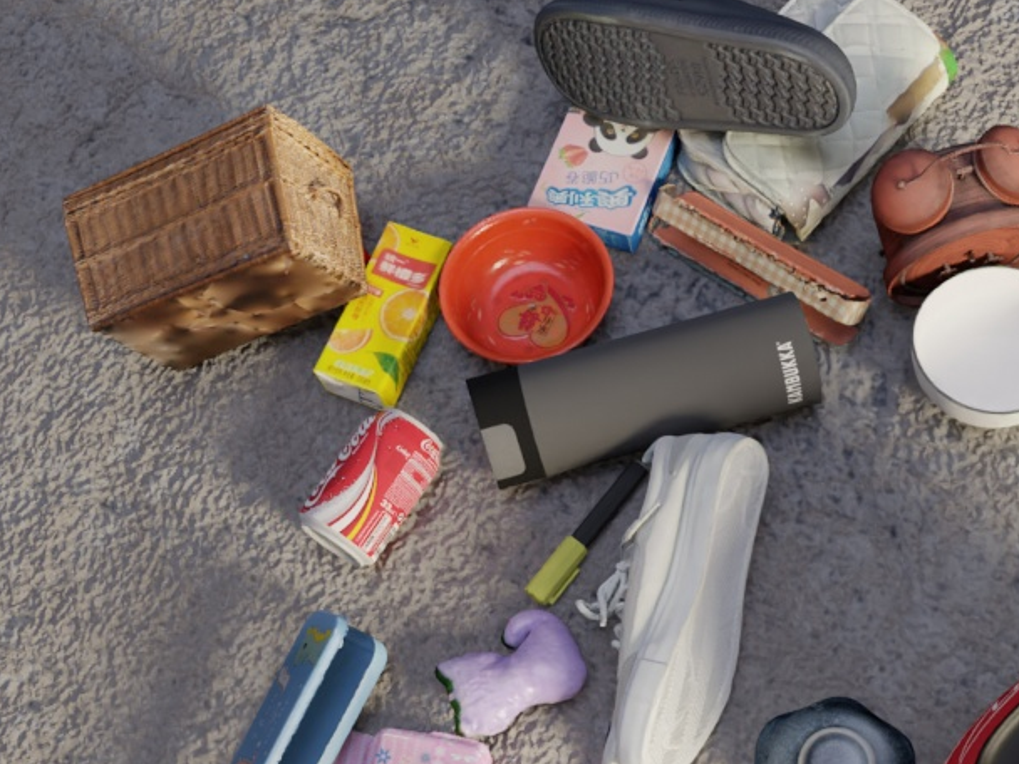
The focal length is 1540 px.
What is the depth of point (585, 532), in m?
1.085
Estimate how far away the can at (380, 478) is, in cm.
110.0
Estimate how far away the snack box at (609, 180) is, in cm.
118.9
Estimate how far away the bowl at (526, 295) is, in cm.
114.7
